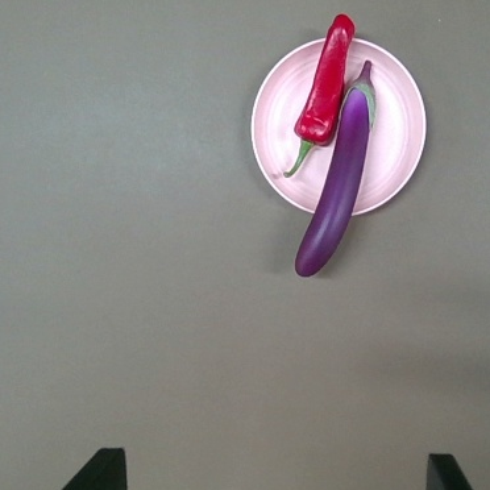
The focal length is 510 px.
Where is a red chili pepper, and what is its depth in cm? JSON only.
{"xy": [324, 94], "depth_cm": 56.1}
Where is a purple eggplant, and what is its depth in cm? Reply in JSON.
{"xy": [339, 186], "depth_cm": 55.8}
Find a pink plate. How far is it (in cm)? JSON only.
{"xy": [399, 127], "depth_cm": 59.2}
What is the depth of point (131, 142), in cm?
61.8
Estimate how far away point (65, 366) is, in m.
0.667
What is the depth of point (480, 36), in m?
0.582
